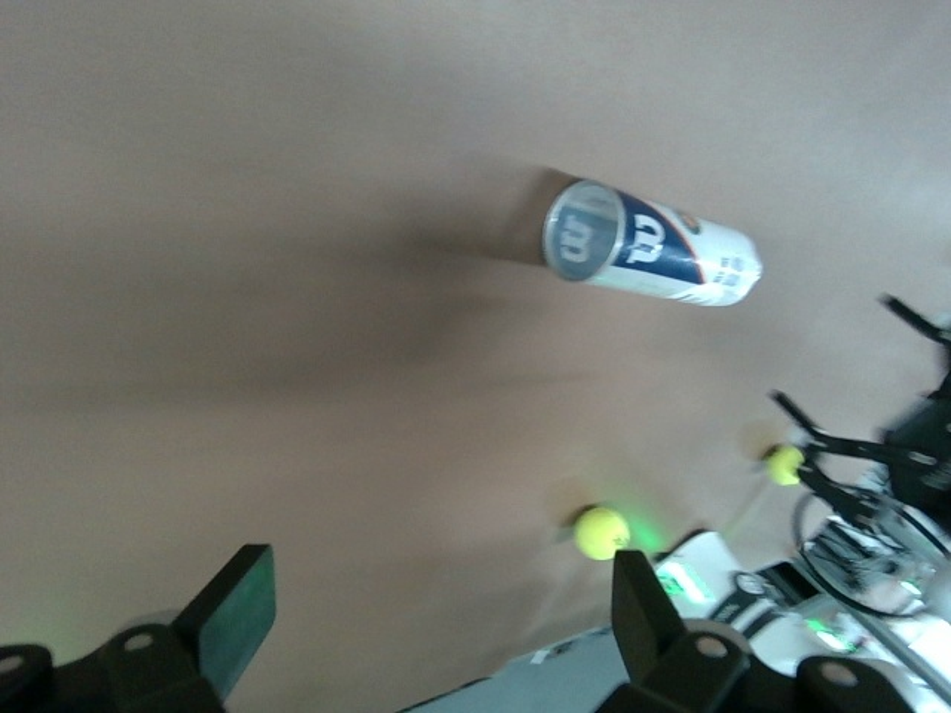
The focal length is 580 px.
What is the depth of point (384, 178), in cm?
36.3
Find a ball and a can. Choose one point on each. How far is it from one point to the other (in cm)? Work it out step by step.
Ball: at (602, 534), depth ≈ 74.0 cm
Can: at (609, 238), depth ≈ 41.3 cm
Difference across the image ≈ 31.6 cm
Depth difference = 74.0 − 41.3 = 32.7 cm
Straight-line distance = √(difference across the image² + depth difference²) = √(31.6² + 32.7²) = 45.5 cm
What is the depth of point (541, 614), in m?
0.89
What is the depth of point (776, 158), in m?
0.55
